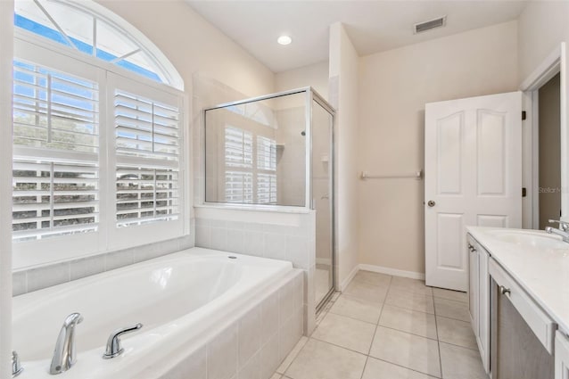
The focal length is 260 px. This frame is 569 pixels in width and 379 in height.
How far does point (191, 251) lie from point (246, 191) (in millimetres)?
714

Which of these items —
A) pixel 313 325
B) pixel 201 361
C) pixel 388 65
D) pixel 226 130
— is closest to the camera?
pixel 201 361

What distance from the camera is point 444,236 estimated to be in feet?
8.81

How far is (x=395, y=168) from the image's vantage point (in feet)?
9.95

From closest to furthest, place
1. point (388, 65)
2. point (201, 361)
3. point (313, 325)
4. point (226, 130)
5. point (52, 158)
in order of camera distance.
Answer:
point (201, 361), point (52, 158), point (313, 325), point (226, 130), point (388, 65)

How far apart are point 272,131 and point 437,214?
1.93 metres

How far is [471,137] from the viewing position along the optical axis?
2550 millimetres

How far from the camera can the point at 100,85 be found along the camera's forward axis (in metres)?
1.62

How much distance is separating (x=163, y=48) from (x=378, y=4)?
187 centimetres

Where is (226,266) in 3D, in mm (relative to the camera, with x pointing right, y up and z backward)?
(-422, -563, -1907)

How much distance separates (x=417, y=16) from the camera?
245 centimetres

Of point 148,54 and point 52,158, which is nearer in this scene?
point 52,158

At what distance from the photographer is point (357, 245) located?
3.20m

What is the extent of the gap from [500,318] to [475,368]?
0.50 metres

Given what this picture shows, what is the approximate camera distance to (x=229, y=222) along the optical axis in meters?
2.21

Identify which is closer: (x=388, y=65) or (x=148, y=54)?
(x=148, y=54)

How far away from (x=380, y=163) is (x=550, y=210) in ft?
4.94

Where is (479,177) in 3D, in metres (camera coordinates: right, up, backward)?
(1.90, 0.12, -2.53)

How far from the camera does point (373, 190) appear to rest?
3.16m

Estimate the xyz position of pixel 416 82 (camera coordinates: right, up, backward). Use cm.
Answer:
(149, 121, -294)

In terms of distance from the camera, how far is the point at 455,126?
262 cm

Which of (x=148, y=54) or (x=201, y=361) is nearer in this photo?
(x=201, y=361)

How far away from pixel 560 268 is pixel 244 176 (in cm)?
219
